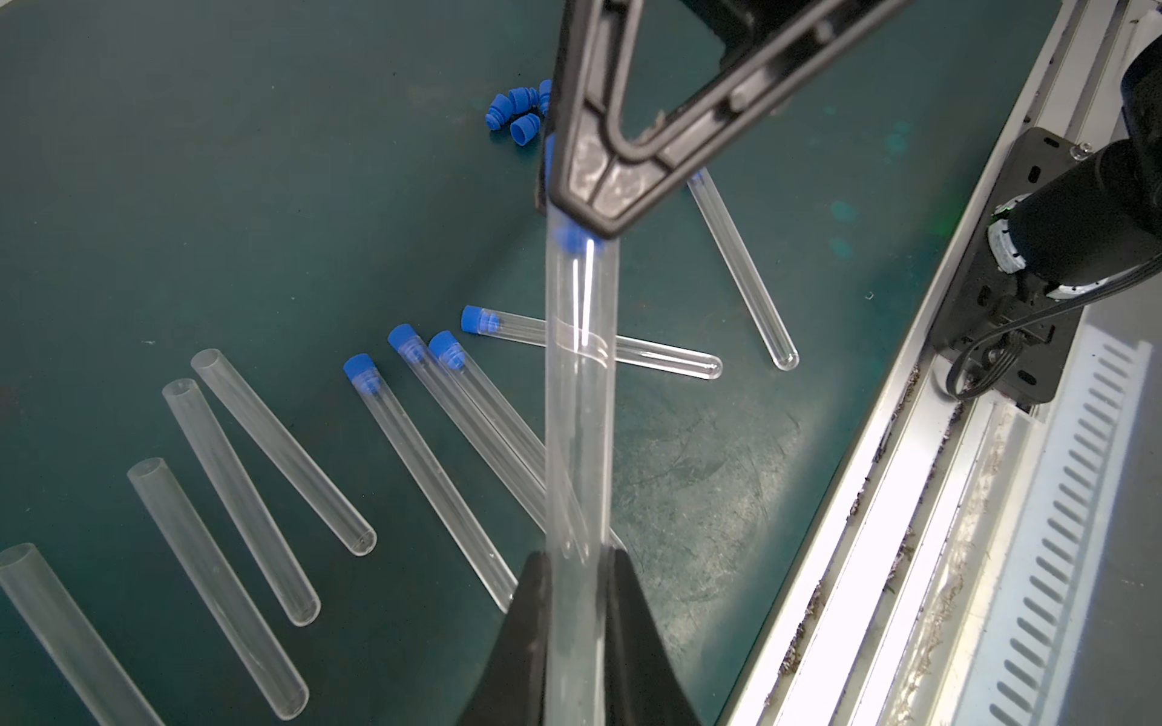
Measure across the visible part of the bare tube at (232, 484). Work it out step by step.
Actual size ≈ 15.4 cm
Opposite edges: (174, 381), (311, 621)
Size in pixels = √((311 − 174)² + (621 − 381)²) = 276 px
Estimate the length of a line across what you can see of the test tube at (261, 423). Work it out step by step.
Actual size ≈ 15.4 cm
Opposite edges: (200, 352), (370, 550)
Size in pixels = √((370 − 200)² + (550 − 352)²) = 261 px
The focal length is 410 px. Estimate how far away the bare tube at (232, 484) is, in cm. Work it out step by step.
Distance from the camera = focal length × actual size / size in pixels = 410 × 15.4 / 276 = 22.9 cm
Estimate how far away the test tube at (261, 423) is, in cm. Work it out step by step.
Distance from the camera = focal length × actual size / size in pixels = 410 × 15.4 / 261 = 24.2 cm
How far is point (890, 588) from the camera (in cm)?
21.2
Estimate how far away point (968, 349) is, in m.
0.24
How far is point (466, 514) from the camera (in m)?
0.22
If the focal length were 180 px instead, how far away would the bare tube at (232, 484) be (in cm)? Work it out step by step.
Distance from the camera = focal length × actual size / size in pixels = 180 × 15.4 / 276 = 10.0 cm
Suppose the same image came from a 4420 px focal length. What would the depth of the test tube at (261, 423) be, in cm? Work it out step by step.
Distance from the camera = focal length × actual size / size in pixels = 4420 × 15.4 / 261 = 260.8 cm
